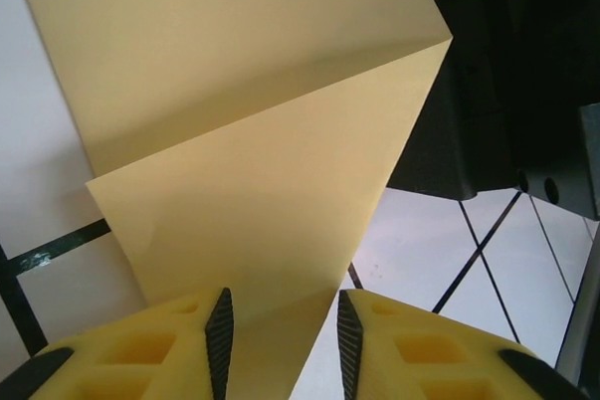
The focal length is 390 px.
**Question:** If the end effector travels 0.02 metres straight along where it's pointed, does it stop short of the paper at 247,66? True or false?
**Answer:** true

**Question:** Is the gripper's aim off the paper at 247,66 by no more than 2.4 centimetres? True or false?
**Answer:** false

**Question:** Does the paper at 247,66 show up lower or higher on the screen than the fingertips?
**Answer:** higher

